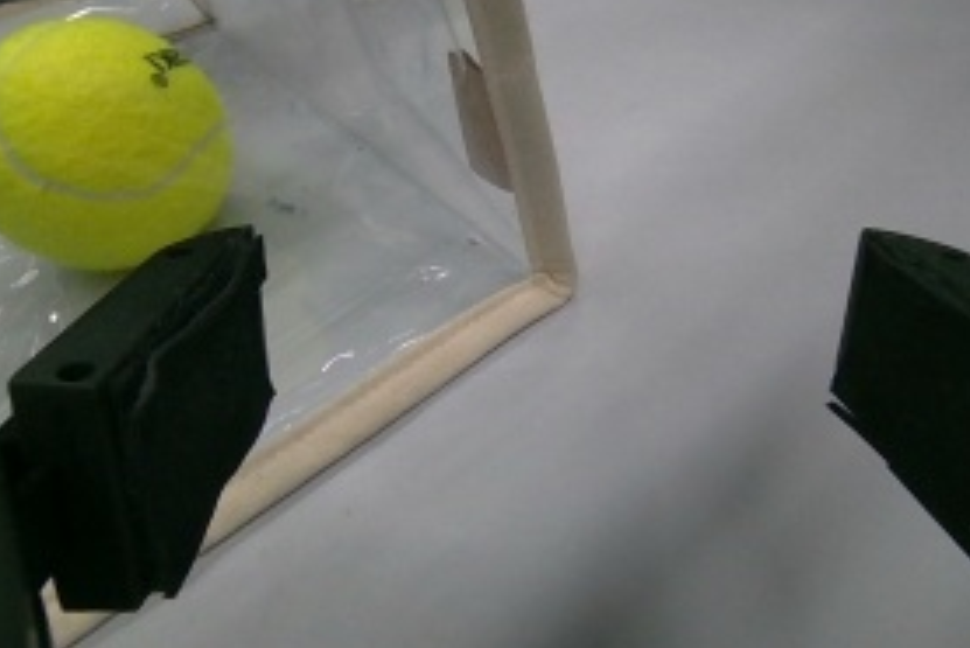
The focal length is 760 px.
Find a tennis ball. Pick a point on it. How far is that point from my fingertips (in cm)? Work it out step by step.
Where the fingertips would meet: at (569, 313), depth ≈ 11.2 cm
Tennis ball: at (89, 141), depth ≈ 17.6 cm
Ahead = object depth - fingertip depth = 17.6 - 11.2 = 6.4 cm
Right of the fingertips ≈ -10.6 cm
Down from the fingertips ≈ -3.6 cm
Distance = √(ahead² + right² + down²) = √(6.4² + (-10.6)² + (-3.6)²) = 12.9 cm
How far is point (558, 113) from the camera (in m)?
0.247
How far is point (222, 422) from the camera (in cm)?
8.7
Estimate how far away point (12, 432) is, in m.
0.070
